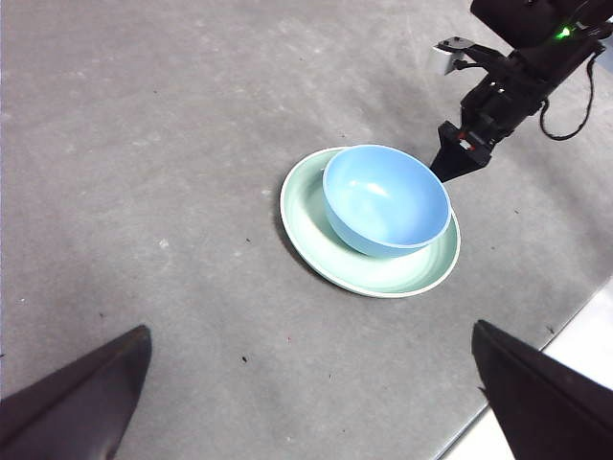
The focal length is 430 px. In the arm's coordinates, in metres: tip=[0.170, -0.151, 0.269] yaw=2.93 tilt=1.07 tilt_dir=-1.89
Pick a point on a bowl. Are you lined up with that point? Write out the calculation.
Bowl: at (385, 198)
Where the gripper would land if lowered straight down: below the picture
Gap right in the picture ≈ 0.129 m
Gap up in the picture ≈ 0.296 m
Picture right, in the arm's axes = (cos(yaw), sin(yaw)) = (cos(2.93), sin(2.93)) = (-0.978, 0.210)
Picture up, in the arm's axes = (-sin(yaw), cos(yaw)) = (-0.210, -0.978)
Move = gap right · picture right + gap up · picture up = 0.129 · (-0.978, 0.210) + 0.296 · (-0.210, -0.978) = (-0.188, -0.262) m
Goal = tip + move = (0.170, -0.151) + (-0.188, -0.262) = (-0.018, -0.413) m
Distance to move = √((-0.188)² + (-0.262)²) = 0.322 m
Lined up (within 0.02 m)? 0.322 ≥ 0.02, so no
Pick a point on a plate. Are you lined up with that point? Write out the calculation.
Plate: at (311, 225)
Where the gripper would land if lowered straight down: below the picture
Gap right in the picture ≈ 0.043 m
Gap up in the picture ≈ 0.247 m
Picture right, in the arm's axes = (cos(yaw), sin(yaw)) = (cos(2.93), sin(2.93)) = (-0.978, 0.210)
Picture up, in the arm's axes = (-sin(yaw), cos(yaw)) = (-0.210, -0.978)
Move = gap right · picture right + gap up · picture up = 0.043 · (-0.978, 0.210) + 0.247 · (-0.210, -0.978) = (-0.094, -0.233) m
Goal = tip + move = (0.170, -0.151) + (-0.094, -0.233) = (0.076, -0.384) m
Distance to move = √((-0.094)² + (-0.233)²) = 0.251 m
Lined up (within 0.02 m)? 0.251 ≥ 0.02, so no
